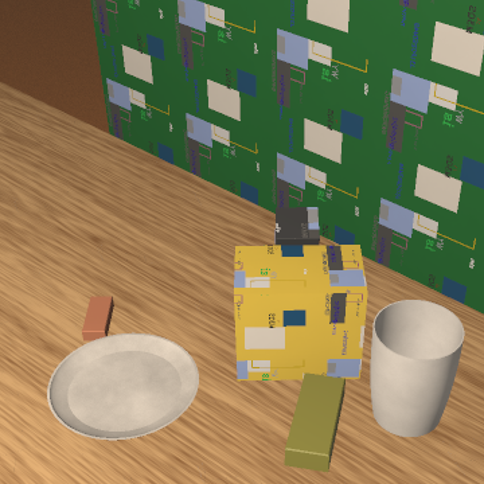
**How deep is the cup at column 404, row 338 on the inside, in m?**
0.112 meters

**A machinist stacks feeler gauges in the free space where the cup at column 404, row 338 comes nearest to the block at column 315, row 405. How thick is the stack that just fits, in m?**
0.028 meters

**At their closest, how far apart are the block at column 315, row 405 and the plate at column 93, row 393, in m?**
0.106 meters

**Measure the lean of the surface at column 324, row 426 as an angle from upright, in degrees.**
90°

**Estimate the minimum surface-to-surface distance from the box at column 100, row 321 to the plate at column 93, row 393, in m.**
0.006 meters

